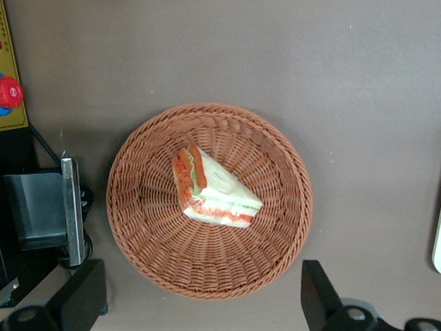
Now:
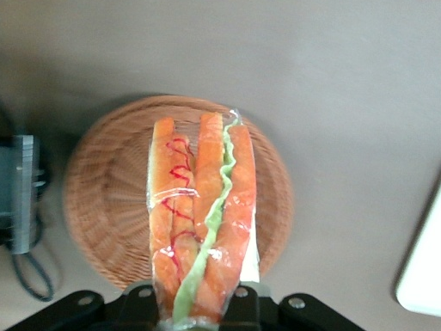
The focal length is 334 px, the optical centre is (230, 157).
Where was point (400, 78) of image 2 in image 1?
[390, 54]
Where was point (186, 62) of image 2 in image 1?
[194, 75]
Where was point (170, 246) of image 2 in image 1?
moved
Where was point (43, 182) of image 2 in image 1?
[86, 202]
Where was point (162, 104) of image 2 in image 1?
[179, 113]
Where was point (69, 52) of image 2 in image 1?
[94, 85]
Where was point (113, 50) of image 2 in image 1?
[131, 77]
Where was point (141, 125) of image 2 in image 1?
[162, 138]
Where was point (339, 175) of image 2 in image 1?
[352, 154]
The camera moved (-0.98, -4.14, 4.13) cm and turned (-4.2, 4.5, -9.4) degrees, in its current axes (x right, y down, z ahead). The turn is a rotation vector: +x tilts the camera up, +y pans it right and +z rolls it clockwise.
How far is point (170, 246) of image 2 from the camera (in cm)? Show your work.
Same point in image 1: it moved, so can't triangulate
Depth ≈ 13.0 cm
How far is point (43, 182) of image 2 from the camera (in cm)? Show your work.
Same point in image 1: (86, 202)
Lens distortion: small
With the camera's turn undone = (86, 202) rotated by (4.2, -4.5, 9.4) degrees = (51, 152)
Parallax in y = 152 - 182 = -30 px
Pixels from centre = 152 - 157 = -5 px
Depth = (focal length · move down - pixels from centre · move ahead) / parallax = (334 · (-4.14) - (-5) · 4.13) / (-30) = (-1382.76 - (-20.65)) / (-30) = -1362.11 / (-30) = 45.4 cm
